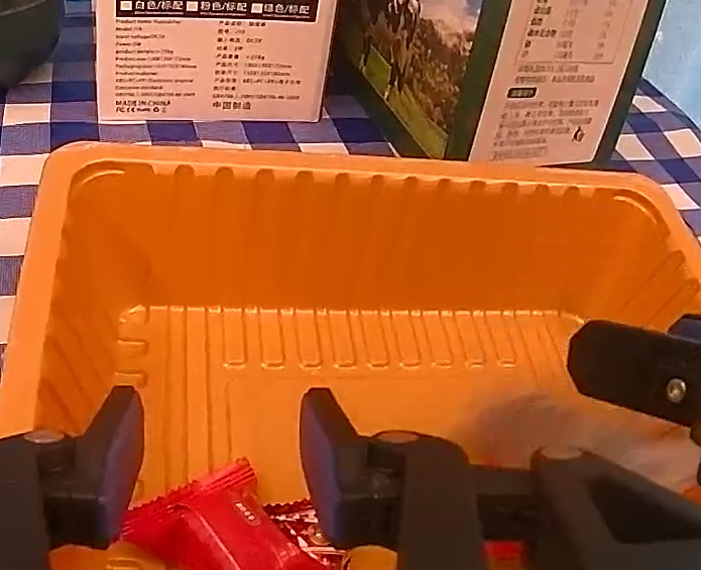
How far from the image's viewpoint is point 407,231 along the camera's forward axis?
31.2 centimetres

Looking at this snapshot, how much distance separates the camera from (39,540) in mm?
71

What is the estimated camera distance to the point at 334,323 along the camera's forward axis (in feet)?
1.061

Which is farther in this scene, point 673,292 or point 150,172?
point 673,292

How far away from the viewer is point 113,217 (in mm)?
279

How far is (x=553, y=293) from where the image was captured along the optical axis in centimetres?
34.8

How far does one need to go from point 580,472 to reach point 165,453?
199mm

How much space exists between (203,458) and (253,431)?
23mm

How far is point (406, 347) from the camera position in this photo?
1.055ft

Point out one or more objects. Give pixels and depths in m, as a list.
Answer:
- red snack packet (236, 542): 0.214 m
- orange plastic tray (347, 229): 0.306 m

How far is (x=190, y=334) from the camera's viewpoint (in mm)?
302

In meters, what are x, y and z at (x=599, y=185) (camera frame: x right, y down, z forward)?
(0.113, -0.042, 0.323)

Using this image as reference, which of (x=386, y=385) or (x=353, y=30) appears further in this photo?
(x=353, y=30)

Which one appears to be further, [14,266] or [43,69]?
[43,69]

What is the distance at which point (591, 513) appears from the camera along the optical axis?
0.272 feet

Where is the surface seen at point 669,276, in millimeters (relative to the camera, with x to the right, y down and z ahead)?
(140, -1, 309)

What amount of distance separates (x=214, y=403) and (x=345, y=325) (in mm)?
70
